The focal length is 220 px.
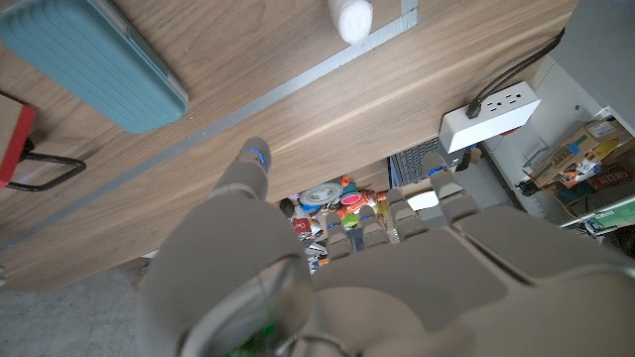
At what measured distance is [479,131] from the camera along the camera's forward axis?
16.12 inches

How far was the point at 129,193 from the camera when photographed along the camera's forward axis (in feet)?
1.378

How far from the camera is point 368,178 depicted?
756 millimetres

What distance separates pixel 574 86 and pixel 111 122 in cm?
178.7

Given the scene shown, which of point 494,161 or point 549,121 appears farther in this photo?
point 494,161

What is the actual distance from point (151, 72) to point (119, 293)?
3.751ft

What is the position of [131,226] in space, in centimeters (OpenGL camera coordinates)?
(-44.6, -8.1, -52.4)

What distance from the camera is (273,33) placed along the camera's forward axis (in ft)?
0.788

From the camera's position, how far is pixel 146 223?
1.727 ft

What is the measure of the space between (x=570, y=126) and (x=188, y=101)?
175.5 centimetres

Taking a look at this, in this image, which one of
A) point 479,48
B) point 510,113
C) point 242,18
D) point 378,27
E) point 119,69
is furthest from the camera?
point 510,113

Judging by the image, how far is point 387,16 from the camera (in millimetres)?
250

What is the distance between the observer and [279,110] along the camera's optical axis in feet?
1.084

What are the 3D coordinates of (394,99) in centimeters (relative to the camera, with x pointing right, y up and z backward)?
(12.5, 13.6, -36.1)

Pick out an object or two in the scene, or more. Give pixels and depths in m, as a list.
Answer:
- power strip (490, 112): 0.390 m

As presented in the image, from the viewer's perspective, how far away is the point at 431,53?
0.993 ft

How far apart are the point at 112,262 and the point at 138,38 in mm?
748

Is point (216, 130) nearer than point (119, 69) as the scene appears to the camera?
No
